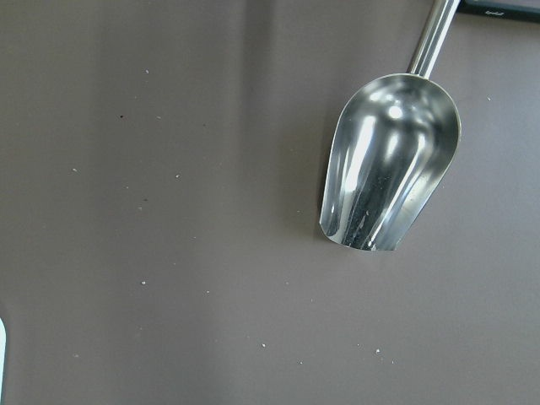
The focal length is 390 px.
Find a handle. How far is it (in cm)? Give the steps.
Pixel: (430, 37)
Edge pixels: (422, 32), (443, 40)
Size in pixels = √((443 - 422)² + (40 - 32)²) = 22 px
True size ≈ 1.7 cm
Depth = focal length · true size / size in pixels = 390 · 1.7 / 22 = 30.1 cm
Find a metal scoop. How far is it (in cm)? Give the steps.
Pixel: (396, 137)
Edge pixels: (351, 98), (455, 150)
Size in pixels = √((455 - 351)² + (150 - 98)²) = 116 px
True size ≈ 9.5 cm
Depth = focal length · true size / size in pixels = 390 · 9.5 / 116 = 31.9 cm
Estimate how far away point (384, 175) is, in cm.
32.5
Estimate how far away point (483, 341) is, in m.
0.362
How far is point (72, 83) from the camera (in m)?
0.330
